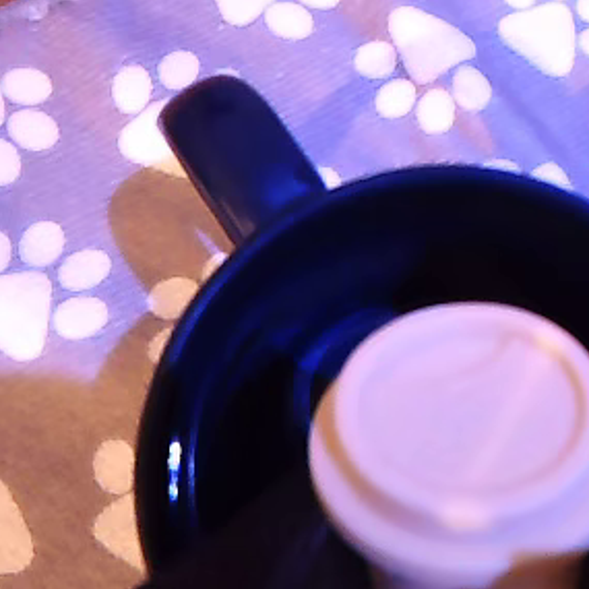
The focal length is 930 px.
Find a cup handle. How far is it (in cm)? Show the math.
Pixel: (249, 168)
Edges: (193, 181), (281, 122)
Size in pixels = sqrt((281 - 193)**2 + (181 - 122)**2) = 106 px
True size ~ 1.6 cm
Distance from the camera = focal length * true size / size in pixels = 930 * 1.6 / 106 = 14.0 cm
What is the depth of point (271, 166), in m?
0.141
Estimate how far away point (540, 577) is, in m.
0.097
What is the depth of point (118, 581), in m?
0.203
